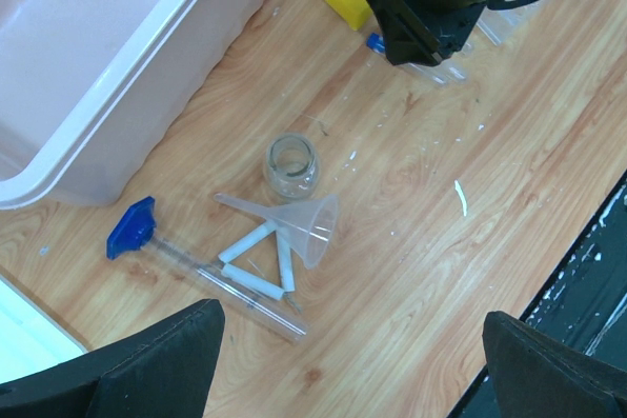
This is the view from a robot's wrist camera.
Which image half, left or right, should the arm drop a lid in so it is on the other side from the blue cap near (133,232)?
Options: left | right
right
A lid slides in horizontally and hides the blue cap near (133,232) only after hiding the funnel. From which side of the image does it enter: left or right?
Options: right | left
right
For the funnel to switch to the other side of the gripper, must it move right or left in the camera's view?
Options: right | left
right
